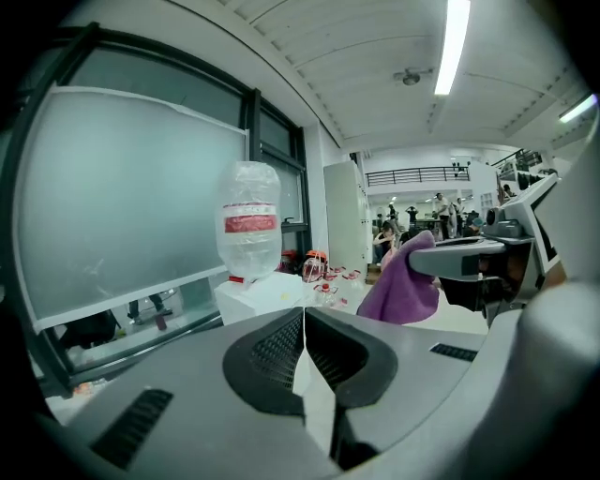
From the lens, the surface at x=323, y=175 is about 1.76 m away.
From where the picture was taken, the surface at x=292, y=130 is about 1.80 m away.
The distance of the surface at x=323, y=175 from the surface at x=190, y=205 is about 1.54 m.
The surface at x=382, y=124 and the surface at x=292, y=130 are 1.68 m apart.
The photo places the surface at x=323, y=300 at a depth of 1.23 m.
The real-world distance between the surface at x=323, y=300 and the surface at x=284, y=301 is approximately 0.83 m.
In the depth comparison of the surface at x=190, y=205 and the surface at x=218, y=199, the closer one is the surface at x=218, y=199.
